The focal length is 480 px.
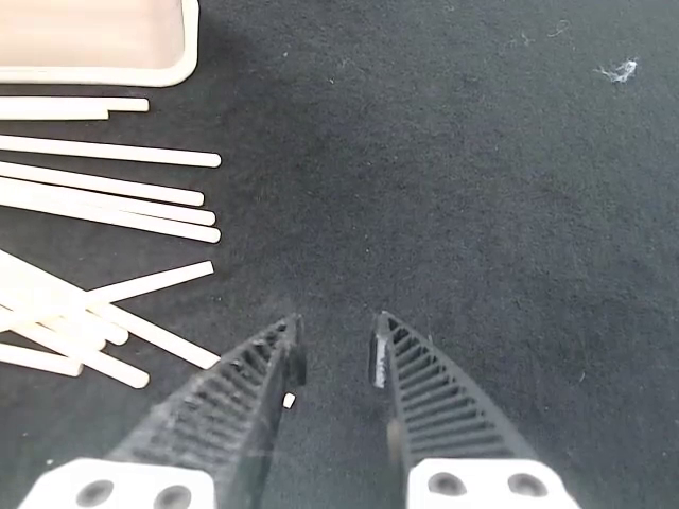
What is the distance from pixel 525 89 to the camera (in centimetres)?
25.3

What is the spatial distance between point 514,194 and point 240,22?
0.162m

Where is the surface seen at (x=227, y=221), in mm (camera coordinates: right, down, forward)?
(-46, -12, 209)

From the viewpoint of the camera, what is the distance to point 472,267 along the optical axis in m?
0.214

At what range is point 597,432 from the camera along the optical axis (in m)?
0.193

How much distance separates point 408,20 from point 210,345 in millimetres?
197

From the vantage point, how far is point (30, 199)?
20.3 centimetres

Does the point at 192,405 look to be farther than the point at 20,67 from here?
No

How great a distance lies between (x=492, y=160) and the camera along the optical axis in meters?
0.235

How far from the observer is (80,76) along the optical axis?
0.738 ft

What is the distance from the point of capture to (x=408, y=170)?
0.228 m

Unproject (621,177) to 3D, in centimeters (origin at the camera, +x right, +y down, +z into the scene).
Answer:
(14.2, -3.5, 23.9)

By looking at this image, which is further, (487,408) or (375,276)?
(375,276)

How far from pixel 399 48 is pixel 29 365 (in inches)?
8.75

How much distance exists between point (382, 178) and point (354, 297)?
0.059 metres

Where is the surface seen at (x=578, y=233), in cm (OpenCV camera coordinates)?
(11.4, -0.7, 22.5)

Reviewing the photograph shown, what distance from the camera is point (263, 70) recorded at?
0.238 meters

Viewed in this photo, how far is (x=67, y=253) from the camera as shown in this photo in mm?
192

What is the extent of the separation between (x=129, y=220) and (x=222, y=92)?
0.075 metres

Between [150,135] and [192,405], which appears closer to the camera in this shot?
[192,405]
